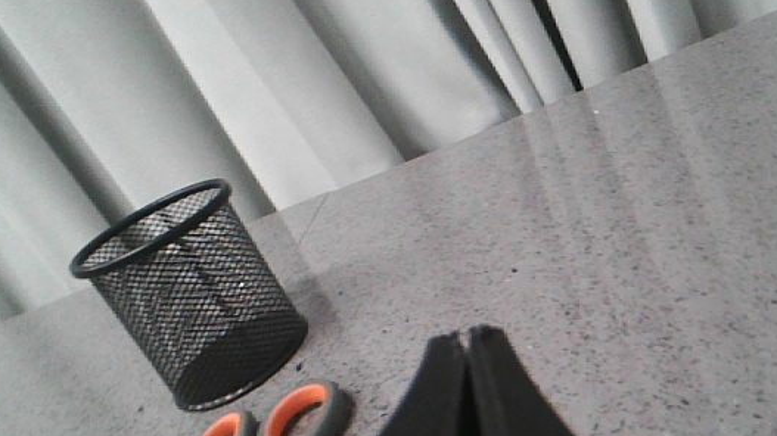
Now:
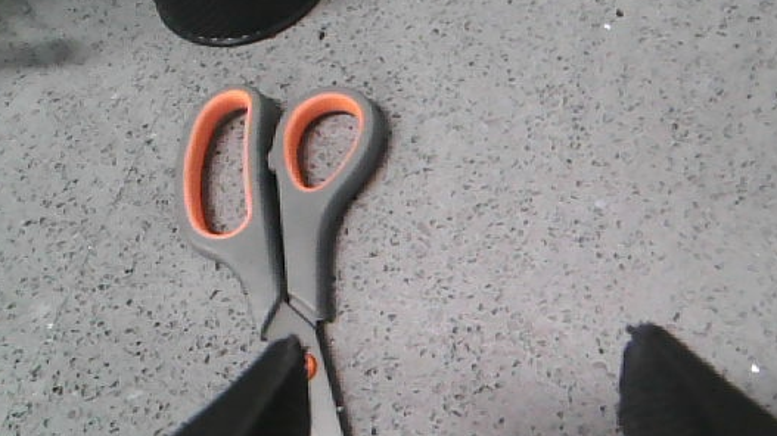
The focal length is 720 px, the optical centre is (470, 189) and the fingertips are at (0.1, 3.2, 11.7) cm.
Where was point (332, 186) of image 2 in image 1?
out of view
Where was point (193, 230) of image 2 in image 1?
out of view
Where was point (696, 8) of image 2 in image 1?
[567, 247]
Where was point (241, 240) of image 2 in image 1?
out of view
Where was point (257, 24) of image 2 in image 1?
[249, 377]
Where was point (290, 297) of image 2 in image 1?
out of view
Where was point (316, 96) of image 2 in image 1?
[290, 394]
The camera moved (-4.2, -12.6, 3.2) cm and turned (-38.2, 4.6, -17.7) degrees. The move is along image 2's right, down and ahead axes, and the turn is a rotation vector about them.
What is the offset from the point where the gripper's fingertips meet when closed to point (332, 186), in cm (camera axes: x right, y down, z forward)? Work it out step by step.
Match in image 1: out of view, so can't triangulate
Depth by eye ~ 25.8 cm
Right of the camera = (x - centre x) * depth / focal length = (332 - 470) * 25.8 / 720 = -4.9 cm
Down from the camera = (y - centre y) * depth / focal length = (186 - 189) * 25.8 / 720 = -0.1 cm
Offset = (right, down, depth) - fingertips = (-4.9, -0.1, 25.8) - (0.1, 3.2, 11.7) = (-5.0, -3.3, 14.1) cm
Between the fingers? no
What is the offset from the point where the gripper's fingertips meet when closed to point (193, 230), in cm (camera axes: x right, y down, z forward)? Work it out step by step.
Match in image 1: out of view, so can't triangulate
Depth by eye ~ 25.8 cm
Right of the camera = (x - centre x) * depth / focal length = (193 - 470) * 25.8 / 720 = -9.9 cm
Down from the camera = (y - centre y) * depth / focal length = (230 - 189) * 25.8 / 720 = 1.5 cm
Offset = (right, down, depth) - fingertips = (-9.9, 1.5, 25.8) - (0.1, 3.2, 11.7) = (-10.0, -1.7, 14.1) cm
Between the fingers? no
